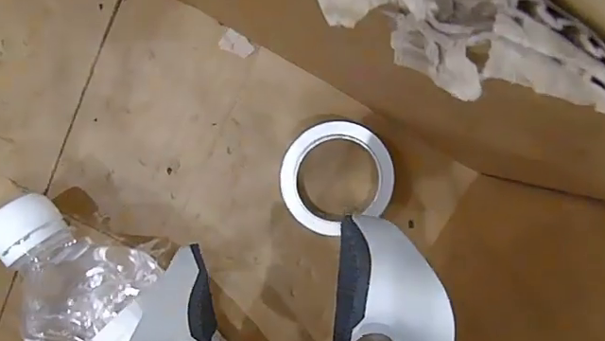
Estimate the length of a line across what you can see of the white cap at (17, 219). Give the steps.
Real size ≈ 2.1 cm
Opposite edges: (7, 204), (35, 246)
Size in the image = √((35 - 7)² + (246 - 204)²) = 50 px
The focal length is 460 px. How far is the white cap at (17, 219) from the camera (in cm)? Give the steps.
Depth = focal length · real size / size in the image = 460 · 2.1 / 50 = 19.3 cm
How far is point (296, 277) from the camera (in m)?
0.227
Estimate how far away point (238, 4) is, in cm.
14.6
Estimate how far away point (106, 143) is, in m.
0.211
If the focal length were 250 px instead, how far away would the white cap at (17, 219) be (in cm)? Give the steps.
Depth = focal length · real size / size in the image = 250 · 2.1 / 50 = 10.5 cm
